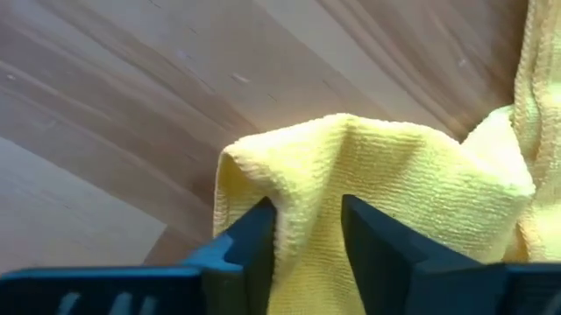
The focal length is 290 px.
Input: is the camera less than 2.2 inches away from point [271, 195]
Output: no
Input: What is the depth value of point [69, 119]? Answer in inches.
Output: 3.8
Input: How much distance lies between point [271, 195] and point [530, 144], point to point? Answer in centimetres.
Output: 12.6
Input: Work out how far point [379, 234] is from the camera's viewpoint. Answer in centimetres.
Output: 7.3
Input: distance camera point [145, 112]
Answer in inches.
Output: 3.9
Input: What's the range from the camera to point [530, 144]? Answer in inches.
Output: 5.2
